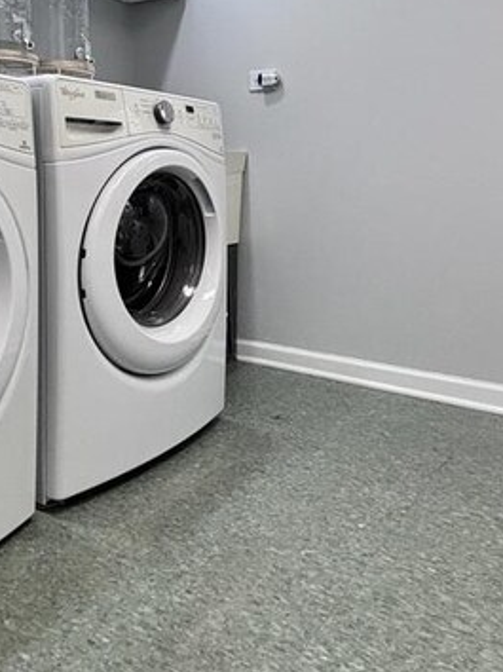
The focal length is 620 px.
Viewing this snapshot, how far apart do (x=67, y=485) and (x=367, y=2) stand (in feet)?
5.58

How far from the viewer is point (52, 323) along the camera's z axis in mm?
1293

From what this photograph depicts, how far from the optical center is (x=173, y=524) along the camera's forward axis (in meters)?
1.37

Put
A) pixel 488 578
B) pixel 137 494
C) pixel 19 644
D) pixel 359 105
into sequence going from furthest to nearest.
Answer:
pixel 359 105, pixel 137 494, pixel 488 578, pixel 19 644

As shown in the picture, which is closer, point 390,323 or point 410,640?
point 410,640

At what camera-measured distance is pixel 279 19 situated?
6.77 feet

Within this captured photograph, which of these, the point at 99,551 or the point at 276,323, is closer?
the point at 99,551

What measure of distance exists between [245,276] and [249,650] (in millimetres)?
1498

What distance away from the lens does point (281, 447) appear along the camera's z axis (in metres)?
1.74

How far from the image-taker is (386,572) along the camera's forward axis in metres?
1.25

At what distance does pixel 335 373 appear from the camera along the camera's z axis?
2274mm

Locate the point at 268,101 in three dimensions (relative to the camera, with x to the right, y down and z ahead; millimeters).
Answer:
(62, -884, 2175)

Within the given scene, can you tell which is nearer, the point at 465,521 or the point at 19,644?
the point at 19,644

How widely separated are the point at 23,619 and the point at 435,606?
674 millimetres

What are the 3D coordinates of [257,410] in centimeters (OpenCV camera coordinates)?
(1, 19, 198)

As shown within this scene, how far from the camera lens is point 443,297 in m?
2.04

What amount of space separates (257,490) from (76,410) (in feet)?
1.48

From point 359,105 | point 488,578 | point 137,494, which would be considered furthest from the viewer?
point 359,105

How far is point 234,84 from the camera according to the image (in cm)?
222

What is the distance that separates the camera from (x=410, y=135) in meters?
1.97

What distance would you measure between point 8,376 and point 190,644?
0.53 metres

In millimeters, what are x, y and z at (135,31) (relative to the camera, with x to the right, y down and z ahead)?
(-489, -1292, 2387)

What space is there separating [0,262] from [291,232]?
1296 millimetres
